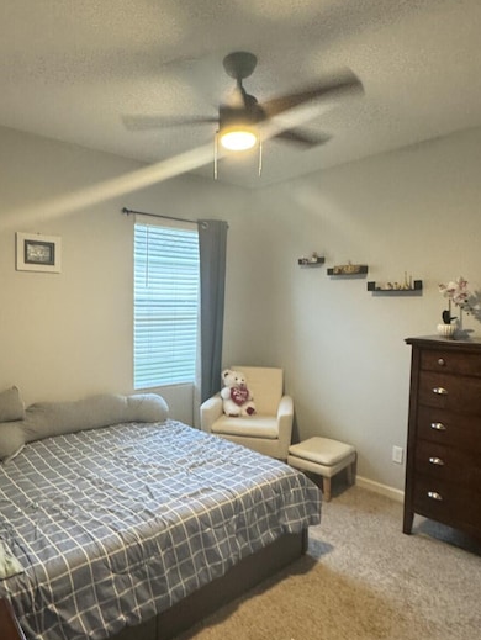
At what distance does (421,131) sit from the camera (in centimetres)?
303

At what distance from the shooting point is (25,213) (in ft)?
9.29

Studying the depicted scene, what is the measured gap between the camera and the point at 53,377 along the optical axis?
3.00m

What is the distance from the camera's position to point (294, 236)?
13.2 ft

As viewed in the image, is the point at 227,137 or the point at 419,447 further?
the point at 419,447

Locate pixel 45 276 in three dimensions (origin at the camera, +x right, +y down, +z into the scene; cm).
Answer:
(-144, -31, 295)

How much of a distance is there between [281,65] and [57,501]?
237cm

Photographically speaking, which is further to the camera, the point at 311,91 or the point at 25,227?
the point at 25,227

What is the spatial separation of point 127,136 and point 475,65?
204 cm

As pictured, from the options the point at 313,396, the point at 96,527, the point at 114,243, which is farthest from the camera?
the point at 313,396

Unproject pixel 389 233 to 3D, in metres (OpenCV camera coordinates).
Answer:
(1.10, -0.65, 3.40)

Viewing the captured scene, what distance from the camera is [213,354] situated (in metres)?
3.99

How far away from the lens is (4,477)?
214 centimetres

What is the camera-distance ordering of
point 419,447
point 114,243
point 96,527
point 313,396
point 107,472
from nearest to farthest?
point 96,527
point 107,472
point 419,447
point 114,243
point 313,396

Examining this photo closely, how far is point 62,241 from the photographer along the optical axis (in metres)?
3.01

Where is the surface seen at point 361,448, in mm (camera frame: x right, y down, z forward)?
(967, 1057, 3558)

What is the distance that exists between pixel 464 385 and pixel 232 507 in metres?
1.52

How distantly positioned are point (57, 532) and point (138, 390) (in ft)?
6.23

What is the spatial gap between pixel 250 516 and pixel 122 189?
2.59 metres

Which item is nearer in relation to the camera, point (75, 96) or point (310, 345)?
point (75, 96)

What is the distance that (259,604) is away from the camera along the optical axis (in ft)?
6.74

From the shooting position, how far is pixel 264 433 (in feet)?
11.1

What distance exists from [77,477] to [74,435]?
2.36 feet
